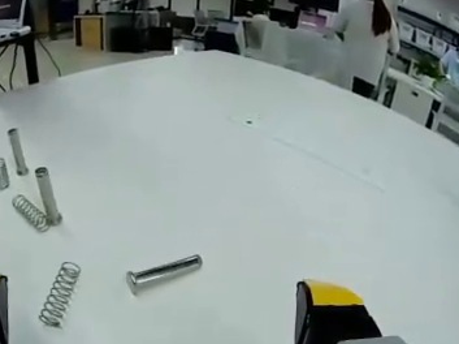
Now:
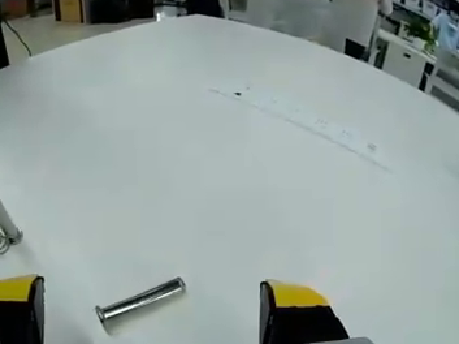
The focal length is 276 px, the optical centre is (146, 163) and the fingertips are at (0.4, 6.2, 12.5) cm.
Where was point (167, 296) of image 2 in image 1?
[187, 270]
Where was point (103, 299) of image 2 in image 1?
[134, 267]
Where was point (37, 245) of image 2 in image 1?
[75, 227]
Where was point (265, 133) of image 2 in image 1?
[274, 157]
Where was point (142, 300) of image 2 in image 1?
[167, 270]
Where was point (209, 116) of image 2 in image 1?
[226, 140]
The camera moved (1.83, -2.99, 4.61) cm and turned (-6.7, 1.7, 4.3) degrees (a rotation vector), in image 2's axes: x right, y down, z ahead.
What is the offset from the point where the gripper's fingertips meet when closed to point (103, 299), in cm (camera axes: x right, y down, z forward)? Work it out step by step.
In image 1: (134, 267)
Lens distortion: too large to triangulate
Depth ~ 16.7 cm
Right of the camera ~ -2.9 cm
Down from the camera ~ 9.1 cm
Offset = (right, down, depth) - fingertips = (-2.9, 9.1, 16.7) - (0.4, 6.2, 12.5) = (-3.3, 2.9, 4.2) cm
Is that point where the fingertips would close? no
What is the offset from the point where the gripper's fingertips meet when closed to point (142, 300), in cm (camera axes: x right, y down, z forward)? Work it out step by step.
In image 1: (167, 270)
Lens distortion: too large to triangulate
Depth ~ 15.8 cm
Right of the camera ~ -0.3 cm
Down from the camera ~ 8.6 cm
Offset = (right, down, depth) - fingertips = (-0.3, 8.6, 15.8) - (0.4, 6.2, 12.5) = (-0.7, 2.4, 3.3) cm
Is that point where the fingertips would close? no
